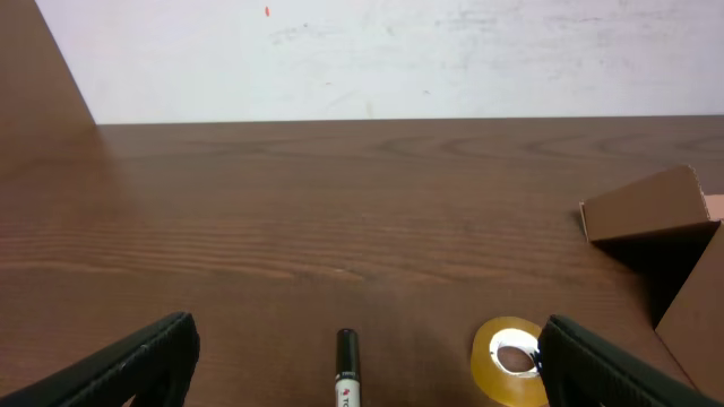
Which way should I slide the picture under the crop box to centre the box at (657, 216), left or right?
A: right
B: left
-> B
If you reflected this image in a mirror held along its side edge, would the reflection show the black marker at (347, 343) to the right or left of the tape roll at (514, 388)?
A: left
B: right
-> B
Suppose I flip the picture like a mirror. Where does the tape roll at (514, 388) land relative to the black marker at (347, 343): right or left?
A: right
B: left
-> B
